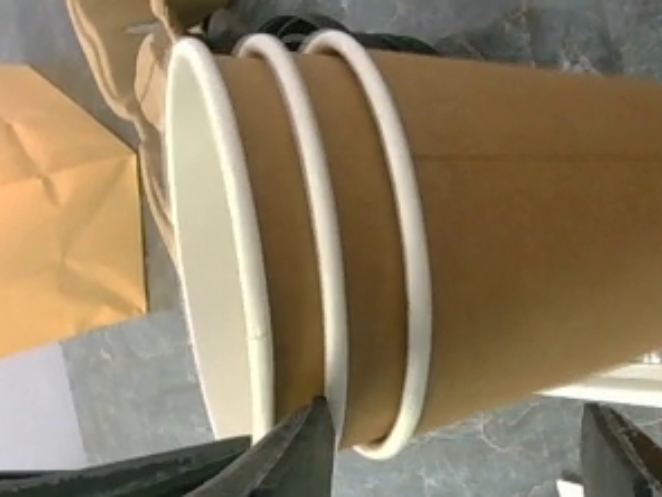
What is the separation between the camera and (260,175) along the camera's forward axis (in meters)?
0.141

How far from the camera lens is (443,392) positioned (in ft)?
0.511

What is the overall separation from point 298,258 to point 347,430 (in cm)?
3.3

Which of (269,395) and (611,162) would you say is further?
(611,162)

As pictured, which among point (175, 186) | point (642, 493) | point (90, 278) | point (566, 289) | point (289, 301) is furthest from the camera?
point (90, 278)

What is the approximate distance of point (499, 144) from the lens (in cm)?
15.8

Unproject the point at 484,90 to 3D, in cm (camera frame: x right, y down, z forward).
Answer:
(2.9, -3.0, 16.6)

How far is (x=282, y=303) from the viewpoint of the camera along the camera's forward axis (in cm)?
13.9

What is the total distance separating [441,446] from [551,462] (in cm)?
6.2

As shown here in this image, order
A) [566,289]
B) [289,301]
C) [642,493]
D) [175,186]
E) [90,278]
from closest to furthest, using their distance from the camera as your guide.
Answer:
[642,493] → [289,301] → [566,289] → [175,186] → [90,278]

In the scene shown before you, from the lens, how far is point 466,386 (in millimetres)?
159

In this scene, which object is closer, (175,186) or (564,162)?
(564,162)

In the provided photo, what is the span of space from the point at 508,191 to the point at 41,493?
94mm

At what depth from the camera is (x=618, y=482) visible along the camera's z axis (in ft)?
0.357

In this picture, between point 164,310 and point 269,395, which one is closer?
point 269,395

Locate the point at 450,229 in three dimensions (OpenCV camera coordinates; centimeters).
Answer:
(2.1, -0.3, 14.9)

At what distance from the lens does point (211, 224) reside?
210mm

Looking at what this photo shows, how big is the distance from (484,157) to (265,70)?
0.041 metres

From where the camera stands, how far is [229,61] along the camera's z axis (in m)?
0.157

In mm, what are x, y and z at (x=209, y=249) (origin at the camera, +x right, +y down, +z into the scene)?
(-28, 1, 212)

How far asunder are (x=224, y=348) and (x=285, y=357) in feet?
0.225

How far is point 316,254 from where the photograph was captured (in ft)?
0.464

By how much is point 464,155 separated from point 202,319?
8.6 centimetres
